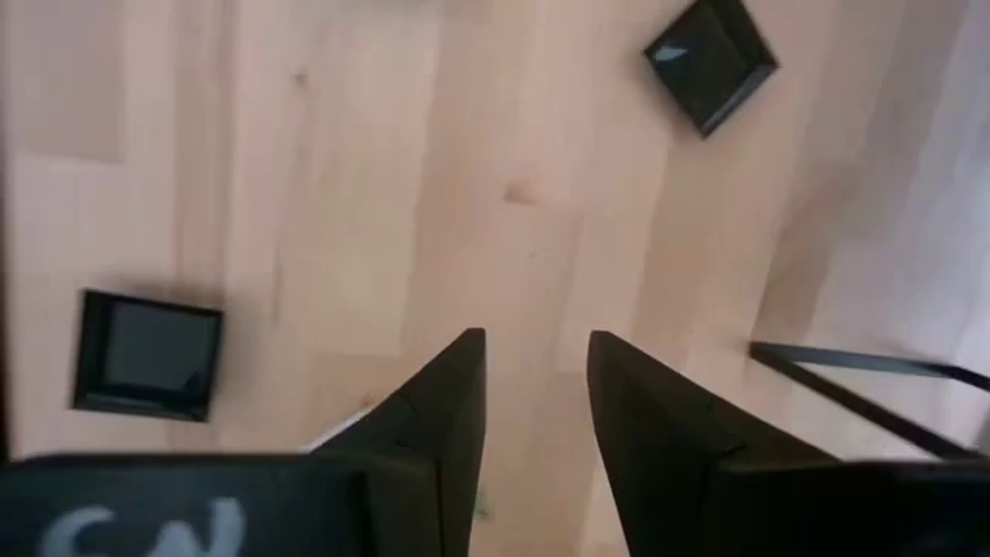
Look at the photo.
Q: How big is the sideways gap from the hand to the diamond-turned plate seen at x=710, y=64, and which way, in centimetres? Just the number. Use signs: + is right.
A: 11.0
Q: Which way must you shift to be aligned with the square plate seen at x=147, y=356: left or right?
A: left
Q: I'd like the distance from the camera to the square plate seen at x=147, y=356. Report lengths in centimetres. Just the number.
A: 25.3
Q: What is the depth gap between the gripper fingertips and the diamond-turned plate seen at x=710, y=64, along the approach direction only, in centimetres? Just the number.
A: 21.0
